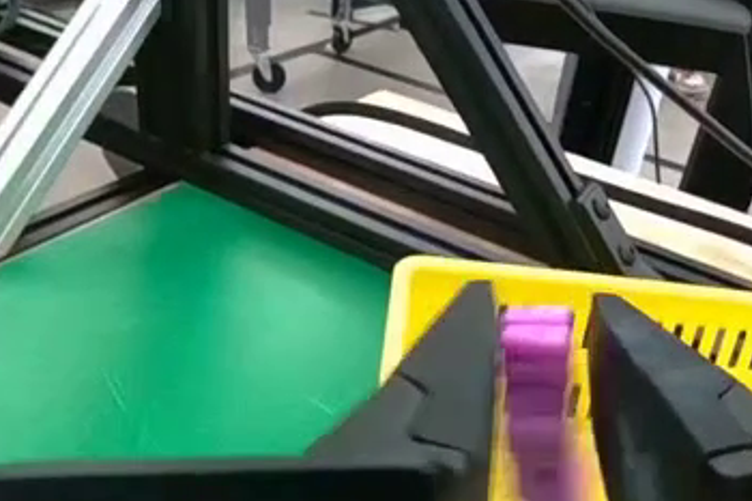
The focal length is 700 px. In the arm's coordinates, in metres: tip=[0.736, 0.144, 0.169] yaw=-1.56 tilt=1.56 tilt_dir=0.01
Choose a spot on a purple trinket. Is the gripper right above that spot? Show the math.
Purple trinket: pixel (533, 379)
Spot straight below the gripper: (544, 324)
Error right in the image ≈ 0.000 m
Error up in the image ≈ -0.005 m
Image right, in the arm's axes = (cos(yaw), sin(yaw)) = (cos(-1.56), sin(-1.56)) = (0.011, -1.000)
Image up, in the arm's axes = (-sin(yaw), cos(yaw)) = (1.000, 0.011)
Move = error right × image right + error up × image up = 0.000 × (0.011, -1.000) + (-0.005) × (1.000, 0.011) = (-0.005, 0.000) m
Target = tip + move = (0.736, 0.144) + (-0.005, 0.000) = (0.731, 0.144) m
Distance to move = √((-0.005)² + 0.000²) = 0.005 m
Lined up (within 0.02 m)? 0.005 < 0.02, so yes
